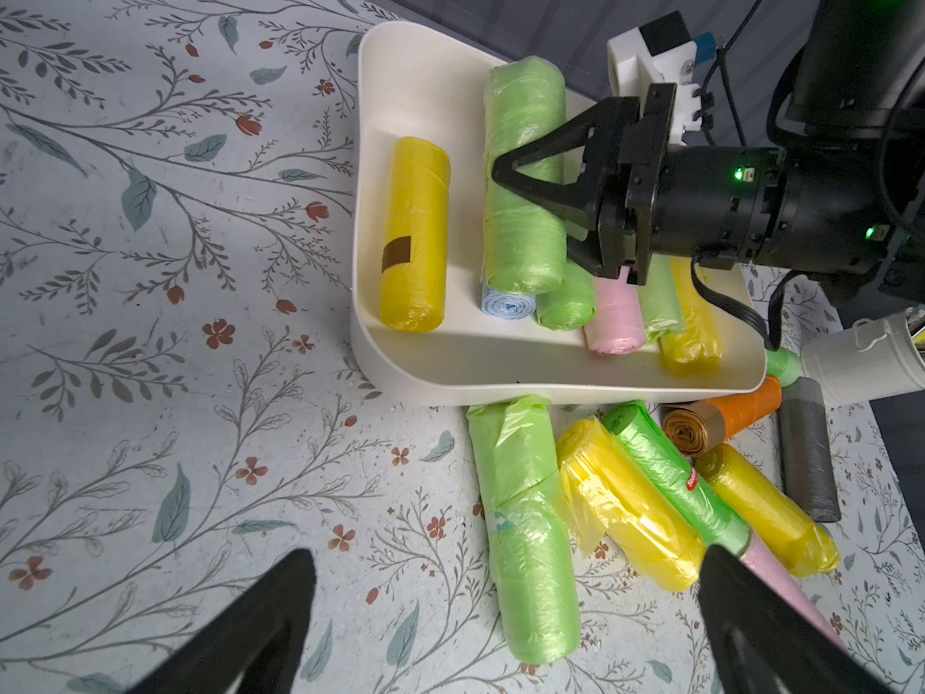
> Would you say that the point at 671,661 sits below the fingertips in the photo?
yes
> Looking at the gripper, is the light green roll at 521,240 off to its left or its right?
right
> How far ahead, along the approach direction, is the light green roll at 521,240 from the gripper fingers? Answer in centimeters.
17.4
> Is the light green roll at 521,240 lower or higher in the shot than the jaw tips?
higher
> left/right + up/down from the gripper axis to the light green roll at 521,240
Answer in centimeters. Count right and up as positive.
(1.1, 3.6)
